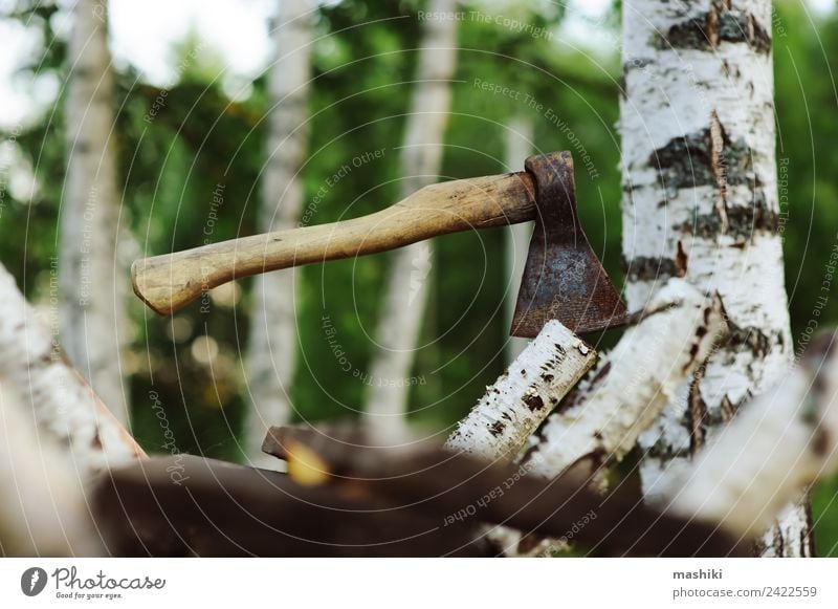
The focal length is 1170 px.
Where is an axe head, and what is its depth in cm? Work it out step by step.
Location: (563, 261)
Edges: (548, 154), (573, 330)
Apparent span = sqrt((573 - 548)^2 + (330 - 154)^2) = 178 px
Real span: about 15.8 cm
Distance from the camera = focal length * real span / apparent span = 1170 * 15.8 / 178 = 103.9 cm
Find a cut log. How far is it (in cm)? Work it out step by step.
Location: (495, 495)
Edges: (265, 444), (743, 549)
Apparent span = sqrt((743 - 265)^2 + (549 - 444)^2) = 489 px
Real span: about 31.7 cm
Distance from the camera = focal length * real span / apparent span = 1170 * 31.7 / 489 = 75.8 cm
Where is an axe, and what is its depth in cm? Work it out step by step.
Location: (420, 219)
Edges: (135, 261), (583, 240)
Apparent span = sqrt((583 - 135)^2 + (261 - 240)^2) = 448 px
Real span: about 39.6 cm
Distance from the camera = focal length * real span / apparent span = 1170 * 39.6 / 448 = 103.4 cm
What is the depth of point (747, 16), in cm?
105.7
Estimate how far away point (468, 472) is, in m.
0.75
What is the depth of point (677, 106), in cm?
105.8
